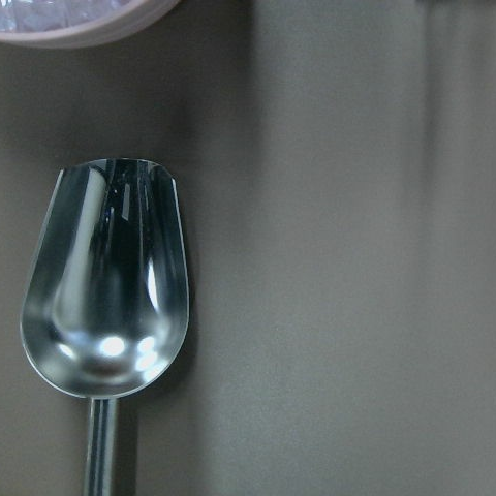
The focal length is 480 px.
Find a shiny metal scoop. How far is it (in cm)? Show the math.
Location: (104, 280)
Edges: (22, 306), (181, 343)
Size in the image = sqrt((181 - 22)**2 + (343 - 306)**2) = 163 px
Real size ~ 9.3 cm
Distance from the camera = focal length * real size / size in the image = 480 * 9.3 / 163 = 27.4 cm
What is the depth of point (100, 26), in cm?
22.2
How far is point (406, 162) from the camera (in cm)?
32.9
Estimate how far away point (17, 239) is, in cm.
31.2
